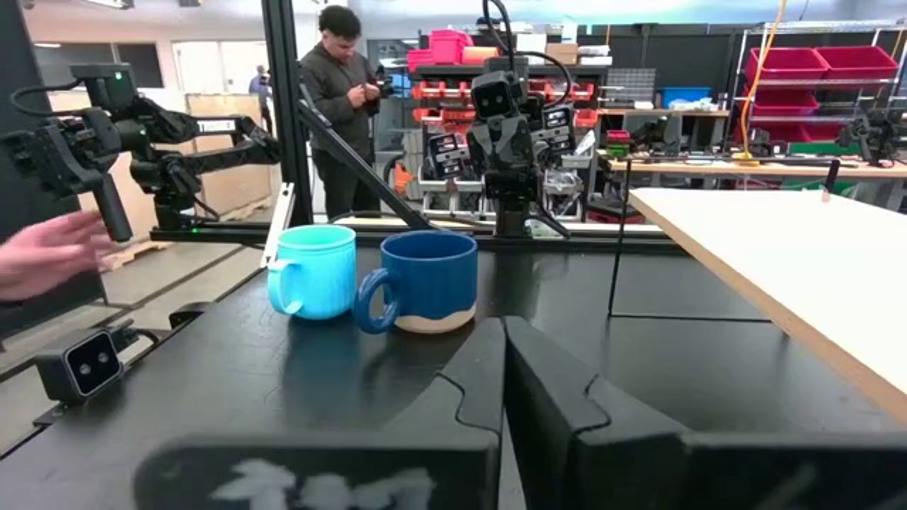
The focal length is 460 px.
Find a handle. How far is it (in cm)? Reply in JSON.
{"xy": [383, 276], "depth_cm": 45.2}
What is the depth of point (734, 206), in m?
0.409
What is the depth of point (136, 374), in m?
0.419
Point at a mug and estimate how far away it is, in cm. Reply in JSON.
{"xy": [427, 275], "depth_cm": 46.3}
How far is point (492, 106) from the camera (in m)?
0.588
